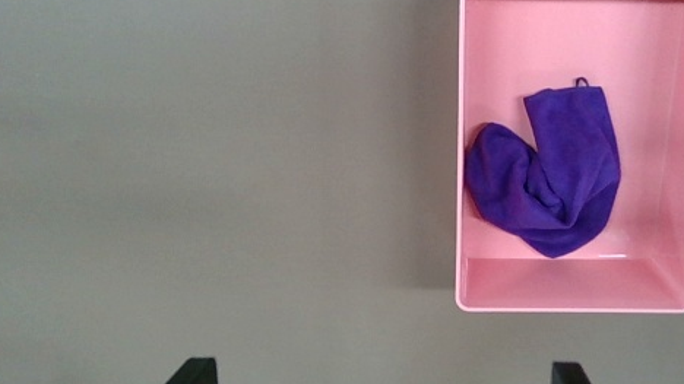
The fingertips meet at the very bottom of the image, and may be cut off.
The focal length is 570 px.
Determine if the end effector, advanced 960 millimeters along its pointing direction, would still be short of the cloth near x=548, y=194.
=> No
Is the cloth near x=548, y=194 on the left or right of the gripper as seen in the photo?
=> Right
